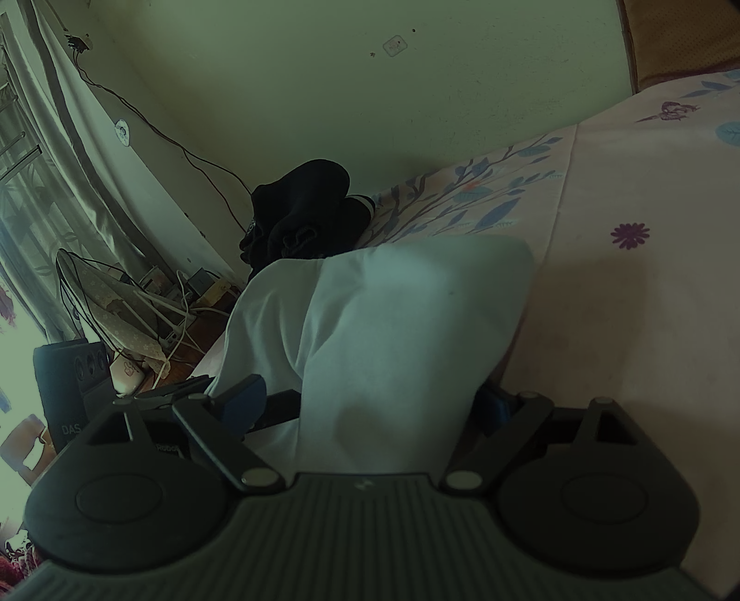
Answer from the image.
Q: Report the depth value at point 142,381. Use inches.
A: about 25.4 inches
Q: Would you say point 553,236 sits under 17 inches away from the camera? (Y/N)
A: Y
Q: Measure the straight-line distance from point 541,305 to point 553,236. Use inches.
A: about 2.5 inches
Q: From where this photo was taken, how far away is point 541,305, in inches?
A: about 6.3 inches
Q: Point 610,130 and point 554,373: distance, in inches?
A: about 10.9 inches
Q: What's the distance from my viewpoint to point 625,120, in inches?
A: about 9.0 inches
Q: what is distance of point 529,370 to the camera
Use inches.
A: about 5.3 inches
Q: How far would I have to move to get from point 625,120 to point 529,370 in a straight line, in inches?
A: about 11.5 inches
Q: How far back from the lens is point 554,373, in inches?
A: about 4.9 inches
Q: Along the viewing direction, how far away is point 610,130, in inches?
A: about 9.4 inches
